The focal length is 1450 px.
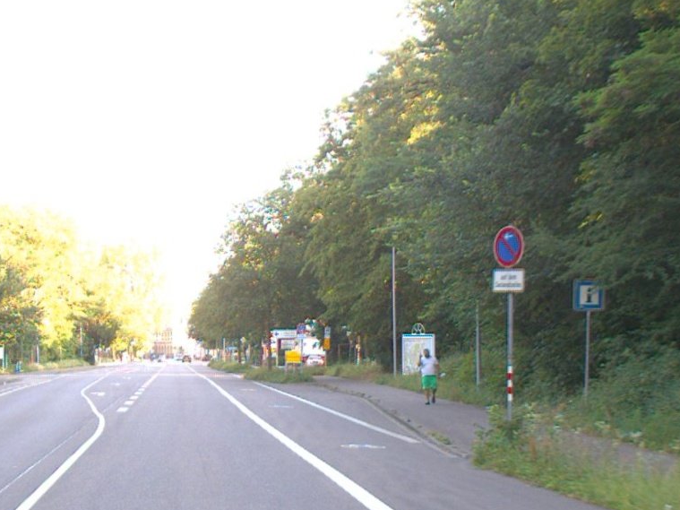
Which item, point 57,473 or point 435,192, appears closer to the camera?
point 57,473

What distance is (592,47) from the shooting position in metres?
36.5

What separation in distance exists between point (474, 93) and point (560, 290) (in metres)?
5.77

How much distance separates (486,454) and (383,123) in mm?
49458

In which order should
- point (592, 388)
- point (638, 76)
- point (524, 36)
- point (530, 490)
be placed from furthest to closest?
point (524, 36), point (592, 388), point (638, 76), point (530, 490)

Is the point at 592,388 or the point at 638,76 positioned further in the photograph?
the point at 592,388

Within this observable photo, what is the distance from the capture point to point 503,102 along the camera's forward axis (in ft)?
128

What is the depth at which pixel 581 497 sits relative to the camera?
17046 mm

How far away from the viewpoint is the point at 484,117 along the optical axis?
38180mm

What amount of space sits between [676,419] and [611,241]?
5869 mm

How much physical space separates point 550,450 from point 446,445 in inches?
294

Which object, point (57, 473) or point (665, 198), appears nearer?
point (57, 473)

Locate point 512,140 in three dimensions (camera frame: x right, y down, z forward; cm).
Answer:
(407, -258, 3523)

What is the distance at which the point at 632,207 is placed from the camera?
34438 mm

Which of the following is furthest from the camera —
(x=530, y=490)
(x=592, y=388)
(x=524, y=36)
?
(x=524, y=36)

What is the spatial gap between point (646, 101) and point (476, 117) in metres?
9.14

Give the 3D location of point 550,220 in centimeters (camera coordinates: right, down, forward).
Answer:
(511, -80, 3602)

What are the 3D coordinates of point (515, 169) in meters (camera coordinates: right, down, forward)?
(4.14, -1.91, 35.14)

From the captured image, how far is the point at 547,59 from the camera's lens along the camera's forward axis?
34.1 m

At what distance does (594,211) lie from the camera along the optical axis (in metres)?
32.0

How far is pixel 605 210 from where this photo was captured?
30.0 meters

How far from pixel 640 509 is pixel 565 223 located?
19929 millimetres

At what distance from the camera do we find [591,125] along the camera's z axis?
97.9 feet
